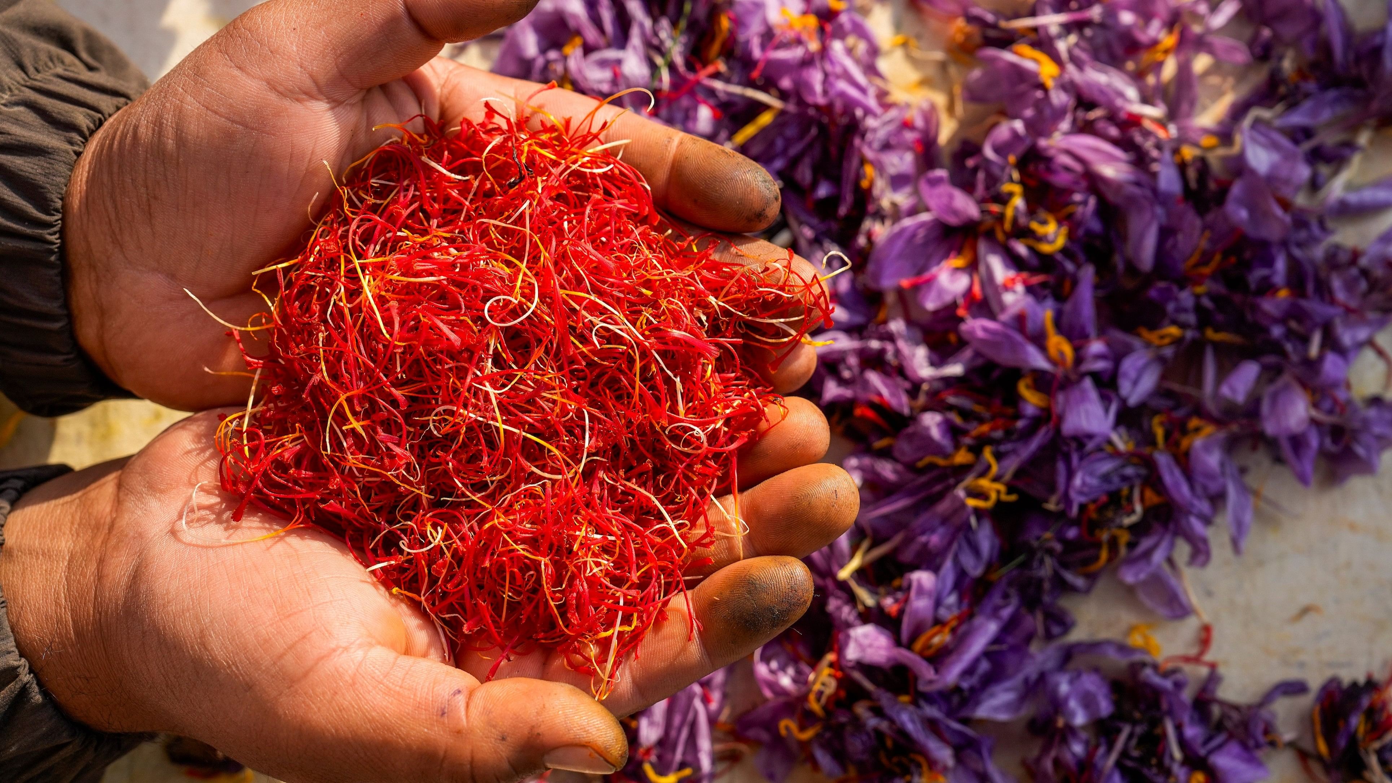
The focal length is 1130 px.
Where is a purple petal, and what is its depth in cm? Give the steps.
Pixel: (881, 651)
Opposite edges: (841, 634), (933, 672)
Span in the image = √((933 - 841)² + (672 - 634)²) = 100 px
True span ≈ 2.7 cm
Depth = focal length · true span / span in the image = 1130 · 2.7 / 100 = 30.5 cm
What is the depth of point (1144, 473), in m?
0.320
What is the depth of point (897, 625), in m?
0.315
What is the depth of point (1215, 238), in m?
0.328
